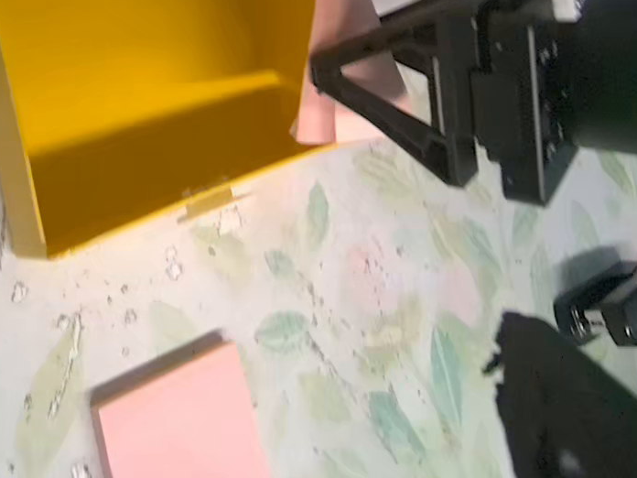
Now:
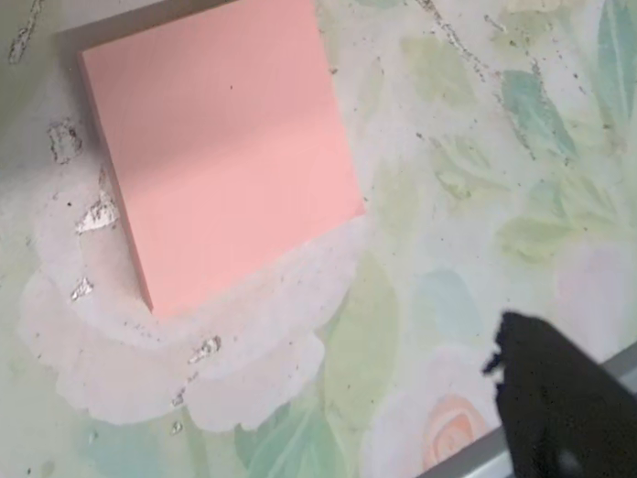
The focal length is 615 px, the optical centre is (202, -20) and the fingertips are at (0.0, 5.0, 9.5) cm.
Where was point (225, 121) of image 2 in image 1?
[186, 453]
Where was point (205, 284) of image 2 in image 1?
out of view
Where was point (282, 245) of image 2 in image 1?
out of view
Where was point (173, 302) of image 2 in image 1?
out of view
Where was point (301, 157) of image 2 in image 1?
[236, 477]
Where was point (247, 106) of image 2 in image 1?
[201, 440]
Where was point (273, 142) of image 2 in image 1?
[218, 467]
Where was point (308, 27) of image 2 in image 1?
[238, 374]
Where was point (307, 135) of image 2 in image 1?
[240, 459]
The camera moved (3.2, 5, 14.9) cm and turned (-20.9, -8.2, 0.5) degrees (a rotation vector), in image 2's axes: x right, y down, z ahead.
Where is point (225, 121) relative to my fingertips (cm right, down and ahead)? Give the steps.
In image 1: (186, 453)
Lens distortion: small
Corrected for the turn = (186, 453) rotated by (20.9, 8.2, -0.5) degrees = (273, 165)
Disparity in x = 273 - 225 = 48 px
Pixels from centre = 273 - 202 = 71 px
Depth = (focal length · move right - pixels from centre · move ahead) / disparity = (615 · 3.2 - 71 · 14.9) / 48 = (1968 - 1057.9) / 48 = 910.1 / 48 = 19.0 cm
Right of the camera ≈ 0.7 cm
Down from the camera ≈ 4.0 cm
Offset = (right, down, depth) - fingertips = (0.7, 4.0, 19.0) - (0.0, 5.0, 9.5) = (0.7, -1.0, 9.5) cm
If I closed now, would that point be between the fingertips? no
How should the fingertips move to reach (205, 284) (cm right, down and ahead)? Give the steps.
In image 1: out of view, so can't triangulate
Depth by eye ≈ 18.9 cm
Right of the camera ≈ 0.1 cm
Down from the camera ≈ 8.7 cm
Offset = (right, down, depth) - fingertips = (0.1, 8.7, 18.9) - (0.0, 5.0, 9.5) = (0.1, 3.7, 9.4) cm
If I closed now, would that point be between the fingertips? no
